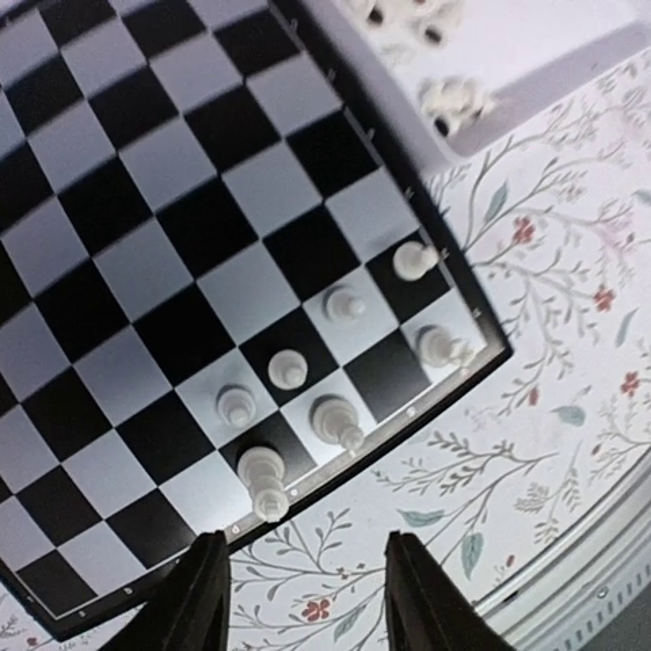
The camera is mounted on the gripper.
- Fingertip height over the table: 11.5 cm.
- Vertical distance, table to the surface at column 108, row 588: 1.7 cm.
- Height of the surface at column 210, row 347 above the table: 1.8 cm.
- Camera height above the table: 20.6 cm.
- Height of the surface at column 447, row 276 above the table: 1.6 cm.
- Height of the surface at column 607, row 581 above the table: 0.0 cm.
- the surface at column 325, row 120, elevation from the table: 1.7 cm.
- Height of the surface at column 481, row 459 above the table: 0.0 cm.
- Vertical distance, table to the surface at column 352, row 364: 1.7 cm.
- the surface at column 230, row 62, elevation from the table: 1.7 cm.
